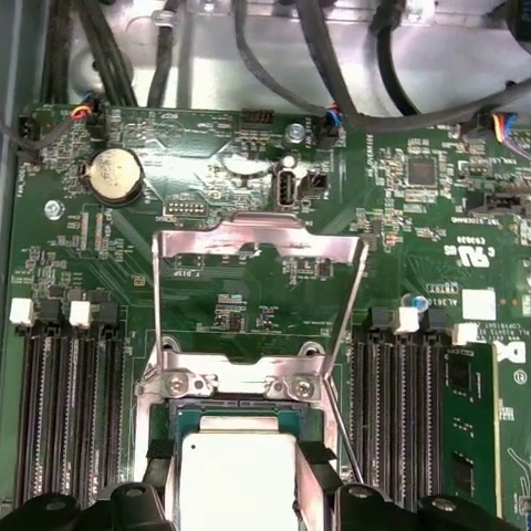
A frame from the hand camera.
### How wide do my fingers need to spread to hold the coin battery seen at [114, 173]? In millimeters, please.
That'd be about 22 millimeters.

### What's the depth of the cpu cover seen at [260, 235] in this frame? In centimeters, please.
Somewhere near 16.6 centimeters.

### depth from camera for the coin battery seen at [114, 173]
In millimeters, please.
About 169 millimeters.

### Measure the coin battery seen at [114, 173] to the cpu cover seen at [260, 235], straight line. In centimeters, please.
It comes to 6.1 centimeters.

